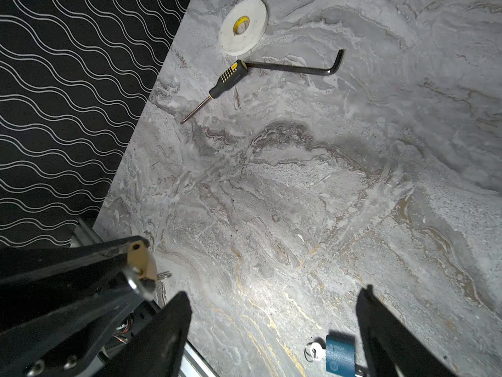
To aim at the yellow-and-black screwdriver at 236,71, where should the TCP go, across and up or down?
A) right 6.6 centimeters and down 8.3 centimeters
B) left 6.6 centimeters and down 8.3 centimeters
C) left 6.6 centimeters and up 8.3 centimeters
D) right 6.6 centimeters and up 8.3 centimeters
C

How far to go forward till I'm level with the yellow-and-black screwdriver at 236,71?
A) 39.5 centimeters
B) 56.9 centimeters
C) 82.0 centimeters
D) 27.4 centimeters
A

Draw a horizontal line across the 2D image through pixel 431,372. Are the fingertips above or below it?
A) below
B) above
B

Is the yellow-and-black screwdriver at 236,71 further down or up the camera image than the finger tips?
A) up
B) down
A

